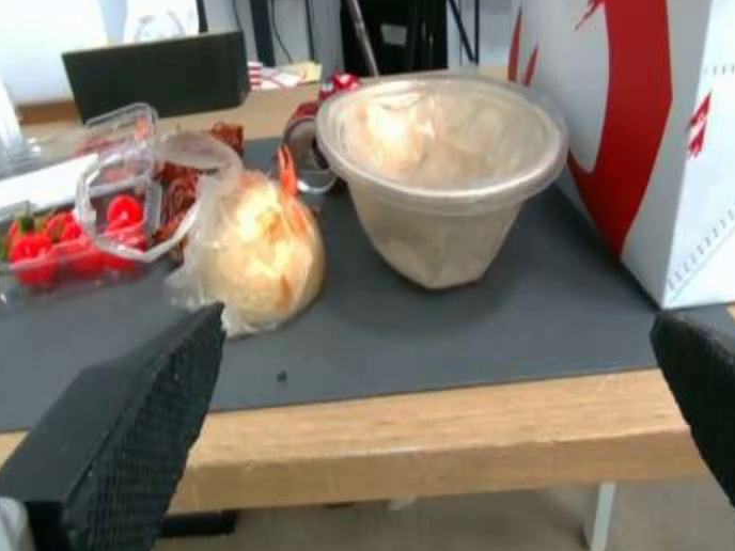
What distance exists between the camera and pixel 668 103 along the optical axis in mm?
255

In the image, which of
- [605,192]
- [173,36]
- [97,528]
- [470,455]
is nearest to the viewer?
[97,528]

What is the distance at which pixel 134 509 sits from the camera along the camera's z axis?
79 mm

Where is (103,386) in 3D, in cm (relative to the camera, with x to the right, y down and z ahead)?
(-4.3, 1.4, 8.6)

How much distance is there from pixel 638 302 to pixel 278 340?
8.67 inches

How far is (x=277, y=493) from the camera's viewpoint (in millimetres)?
243

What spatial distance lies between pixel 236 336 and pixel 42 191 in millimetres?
236

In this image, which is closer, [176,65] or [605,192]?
[605,192]

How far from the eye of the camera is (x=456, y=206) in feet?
0.915

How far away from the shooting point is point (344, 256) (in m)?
0.375

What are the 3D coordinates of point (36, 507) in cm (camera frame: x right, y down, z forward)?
(-4.2, 2.2, 6.6)

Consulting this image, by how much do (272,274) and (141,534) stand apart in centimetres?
23.0

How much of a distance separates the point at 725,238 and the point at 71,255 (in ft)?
1.320

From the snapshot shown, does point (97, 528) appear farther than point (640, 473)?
No

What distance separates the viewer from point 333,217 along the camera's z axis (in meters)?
0.424

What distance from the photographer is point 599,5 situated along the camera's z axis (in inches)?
12.07

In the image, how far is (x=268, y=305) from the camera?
0.309 meters

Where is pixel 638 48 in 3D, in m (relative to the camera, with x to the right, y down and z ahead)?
(0.145, -0.091, 0.274)

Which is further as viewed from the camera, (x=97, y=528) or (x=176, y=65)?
(x=176, y=65)

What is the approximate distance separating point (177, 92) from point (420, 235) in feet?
1.830

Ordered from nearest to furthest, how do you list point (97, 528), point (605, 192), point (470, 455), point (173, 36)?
point (97, 528), point (470, 455), point (605, 192), point (173, 36)

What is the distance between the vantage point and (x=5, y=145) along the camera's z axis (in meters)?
0.492
